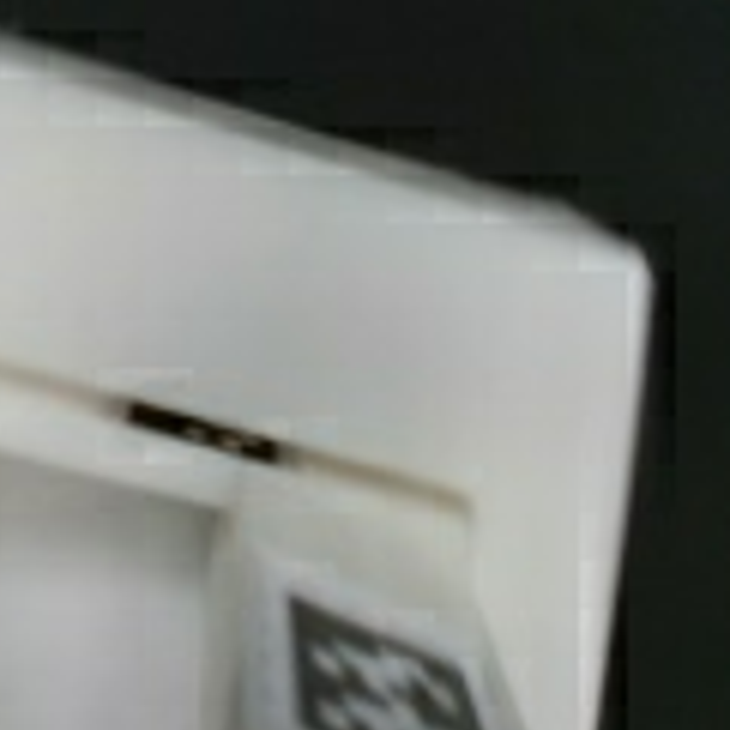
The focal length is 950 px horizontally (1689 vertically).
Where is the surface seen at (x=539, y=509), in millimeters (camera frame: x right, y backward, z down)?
(23, -125, 11)

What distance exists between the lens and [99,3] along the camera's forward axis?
0.456 feet

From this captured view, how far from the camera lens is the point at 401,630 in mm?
105

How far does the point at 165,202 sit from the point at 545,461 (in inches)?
2.04

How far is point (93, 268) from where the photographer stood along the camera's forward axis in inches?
4.57

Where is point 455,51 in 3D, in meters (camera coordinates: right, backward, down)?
(0.014, -0.146, -0.027)

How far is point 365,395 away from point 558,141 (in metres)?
0.046

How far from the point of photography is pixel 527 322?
0.122 m

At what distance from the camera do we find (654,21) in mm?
149

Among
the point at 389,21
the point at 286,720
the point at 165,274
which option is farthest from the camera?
the point at 389,21

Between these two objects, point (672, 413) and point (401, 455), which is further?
point (672, 413)

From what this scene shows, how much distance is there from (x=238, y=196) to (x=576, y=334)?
0.044m

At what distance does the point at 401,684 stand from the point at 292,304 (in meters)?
0.035

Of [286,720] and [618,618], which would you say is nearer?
[286,720]

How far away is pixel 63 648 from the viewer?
14.8cm

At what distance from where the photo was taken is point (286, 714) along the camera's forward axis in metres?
0.083

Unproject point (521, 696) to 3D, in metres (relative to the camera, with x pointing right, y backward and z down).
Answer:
(0.021, -0.128, 0.025)

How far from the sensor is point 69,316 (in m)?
0.116

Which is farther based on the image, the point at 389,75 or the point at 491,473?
the point at 389,75

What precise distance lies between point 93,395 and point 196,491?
0.047 feet

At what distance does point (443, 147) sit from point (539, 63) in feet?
0.054

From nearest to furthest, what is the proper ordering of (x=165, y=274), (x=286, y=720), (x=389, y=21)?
(x=286, y=720)
(x=165, y=274)
(x=389, y=21)

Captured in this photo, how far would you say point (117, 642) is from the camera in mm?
149
